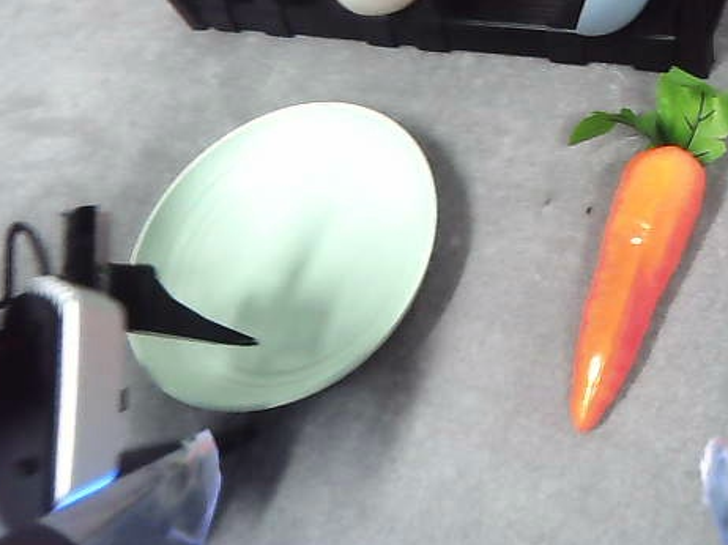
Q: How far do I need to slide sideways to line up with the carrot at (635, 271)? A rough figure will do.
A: It's 8 centimetres to the right.
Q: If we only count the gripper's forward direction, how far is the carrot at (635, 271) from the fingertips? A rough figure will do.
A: 20 centimetres.
